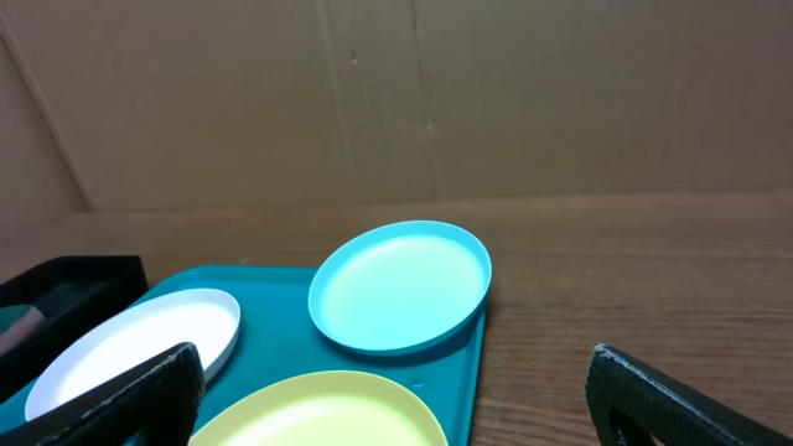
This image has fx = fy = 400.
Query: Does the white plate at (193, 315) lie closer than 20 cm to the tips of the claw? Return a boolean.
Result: false
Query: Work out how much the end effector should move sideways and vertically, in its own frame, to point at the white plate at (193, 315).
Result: 22.1 cm to the left / 20.6 cm down
